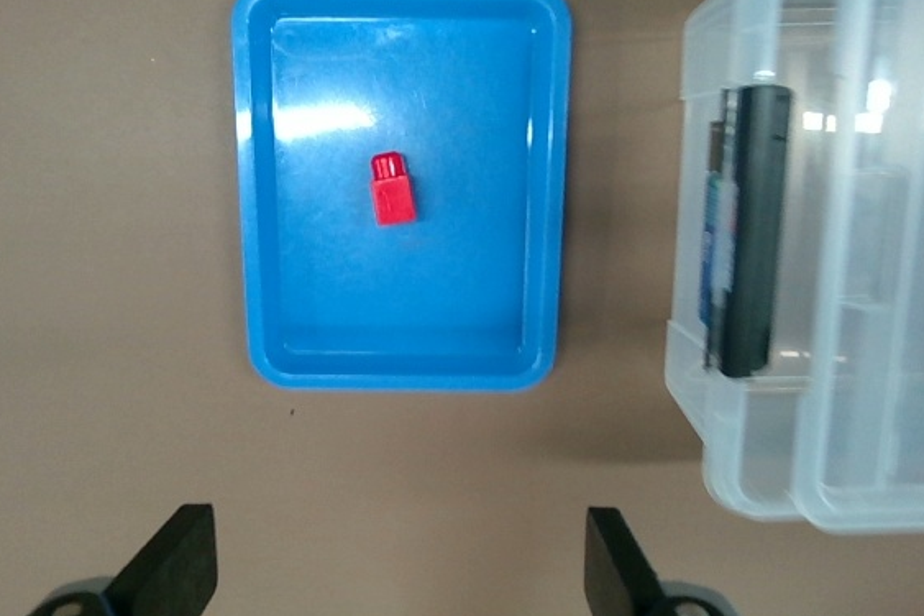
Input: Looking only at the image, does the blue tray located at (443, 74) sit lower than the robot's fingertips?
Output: no
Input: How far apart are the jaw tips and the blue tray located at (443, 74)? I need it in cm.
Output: 44.0 centimetres
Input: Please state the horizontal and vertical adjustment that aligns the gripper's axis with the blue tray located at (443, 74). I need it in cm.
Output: right 1.3 centimetres / up 21.9 centimetres
